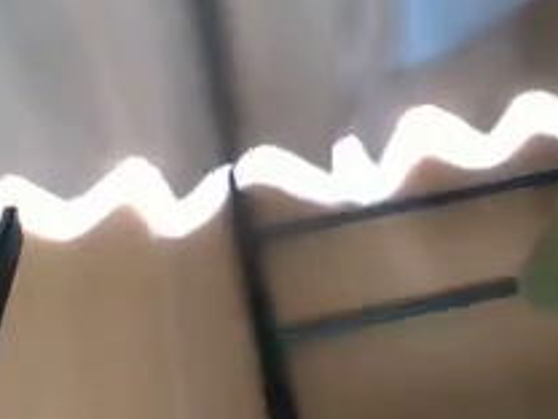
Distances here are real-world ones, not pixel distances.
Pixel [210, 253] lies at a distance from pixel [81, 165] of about 0.7ft.
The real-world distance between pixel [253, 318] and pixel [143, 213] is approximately 0.8ft.
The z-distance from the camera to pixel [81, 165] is 4.1ft.
